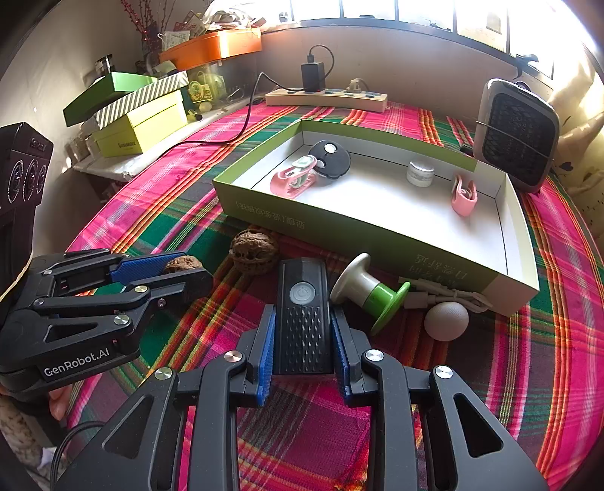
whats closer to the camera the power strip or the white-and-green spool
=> white-and-green spool
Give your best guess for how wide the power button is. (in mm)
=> 13
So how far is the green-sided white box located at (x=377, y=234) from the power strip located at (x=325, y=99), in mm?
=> 388
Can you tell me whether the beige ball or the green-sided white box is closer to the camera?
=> beige ball
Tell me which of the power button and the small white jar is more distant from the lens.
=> small white jar
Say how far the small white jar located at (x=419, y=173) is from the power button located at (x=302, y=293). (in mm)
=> 161
